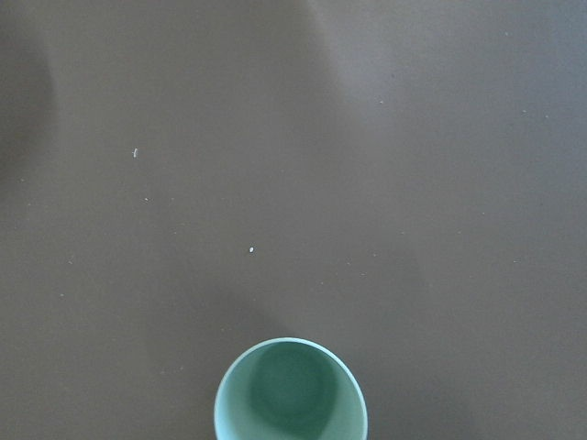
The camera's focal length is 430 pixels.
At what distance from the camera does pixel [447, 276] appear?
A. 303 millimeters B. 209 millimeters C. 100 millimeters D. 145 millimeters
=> A. 303 millimeters
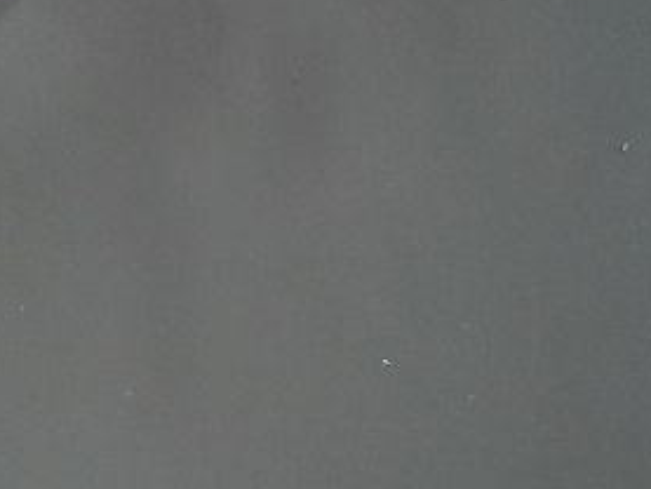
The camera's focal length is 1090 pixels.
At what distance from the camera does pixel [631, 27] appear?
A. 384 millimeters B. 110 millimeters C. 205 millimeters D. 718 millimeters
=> A. 384 millimeters
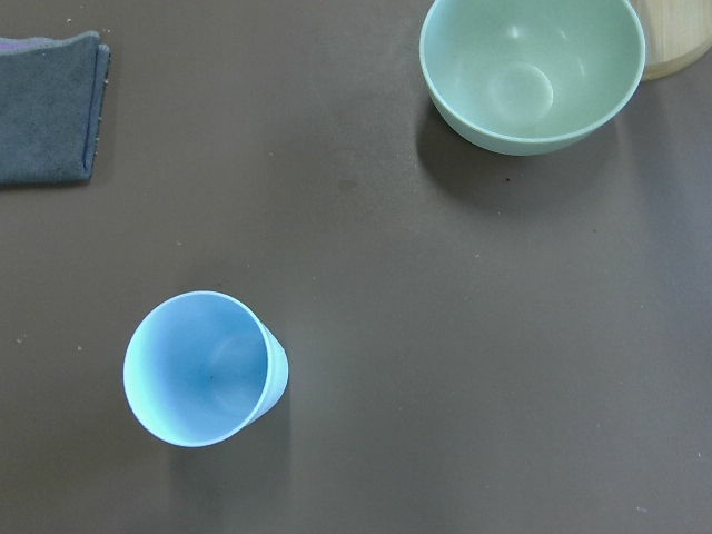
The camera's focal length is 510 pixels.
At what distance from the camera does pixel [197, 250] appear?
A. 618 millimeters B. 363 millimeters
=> B. 363 millimeters
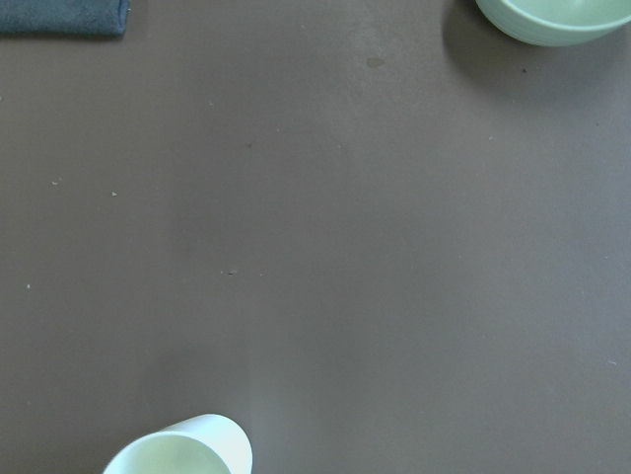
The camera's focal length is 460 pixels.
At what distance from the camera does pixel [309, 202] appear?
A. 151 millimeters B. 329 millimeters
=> B. 329 millimeters
